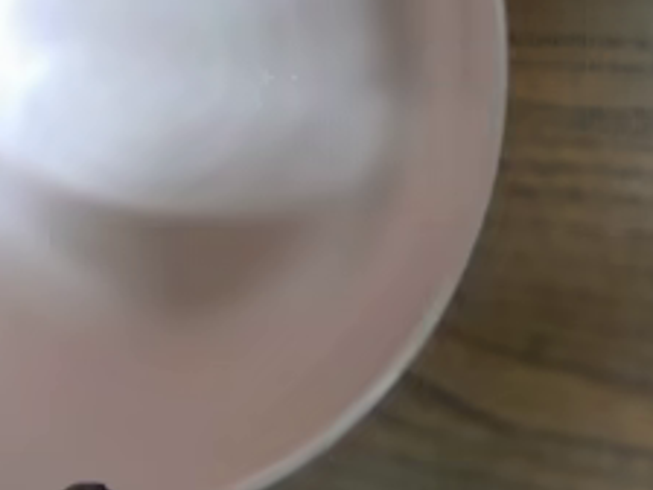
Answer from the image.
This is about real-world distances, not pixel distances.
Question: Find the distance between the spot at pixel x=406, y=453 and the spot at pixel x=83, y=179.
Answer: about 7.3 centimeters

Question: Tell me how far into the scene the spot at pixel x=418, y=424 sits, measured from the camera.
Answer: about 16.5 centimeters

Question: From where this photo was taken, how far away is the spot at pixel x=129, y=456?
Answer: about 16.0 centimeters

